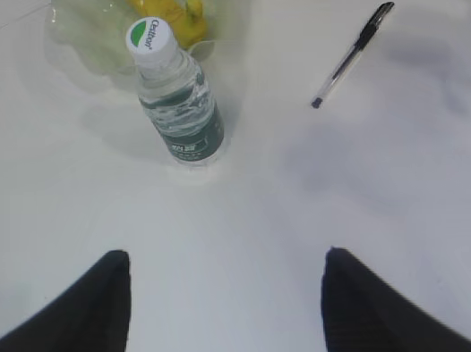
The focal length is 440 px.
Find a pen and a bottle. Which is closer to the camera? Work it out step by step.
Pen: pixel (371, 28), depth ≈ 47.5 cm
Bottle: pixel (175, 96), depth ≈ 33.2 cm
Compare the depths: 33.2 < 47.5
Closer to the camera: bottle
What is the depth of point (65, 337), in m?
0.078
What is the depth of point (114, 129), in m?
0.483
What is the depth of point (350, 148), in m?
0.432
